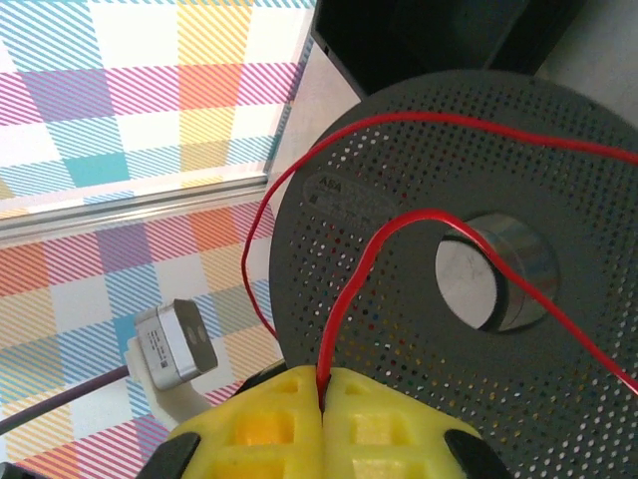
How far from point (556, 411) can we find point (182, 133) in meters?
0.62

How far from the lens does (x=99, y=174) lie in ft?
2.16

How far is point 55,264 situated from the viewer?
0.70m

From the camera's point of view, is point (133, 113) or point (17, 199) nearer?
point (133, 113)

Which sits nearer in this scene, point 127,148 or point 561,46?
point 561,46

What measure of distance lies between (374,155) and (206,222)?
27.58 inches

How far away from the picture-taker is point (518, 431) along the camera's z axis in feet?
0.47

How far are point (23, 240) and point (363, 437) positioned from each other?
0.82 meters

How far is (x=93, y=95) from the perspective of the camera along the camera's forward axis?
505 mm

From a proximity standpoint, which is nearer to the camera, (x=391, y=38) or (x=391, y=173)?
(x=391, y=173)

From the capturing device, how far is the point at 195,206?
0.82 meters

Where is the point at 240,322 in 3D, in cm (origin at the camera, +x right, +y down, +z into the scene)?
(-14.3, 15.8, 75.9)

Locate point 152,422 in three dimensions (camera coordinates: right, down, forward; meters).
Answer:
(-0.273, 0.306, 0.654)

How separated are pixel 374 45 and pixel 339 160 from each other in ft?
0.74

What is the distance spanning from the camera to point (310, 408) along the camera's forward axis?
0.232 ft

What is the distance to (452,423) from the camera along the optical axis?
0.07 metres

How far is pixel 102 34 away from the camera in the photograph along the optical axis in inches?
17.01
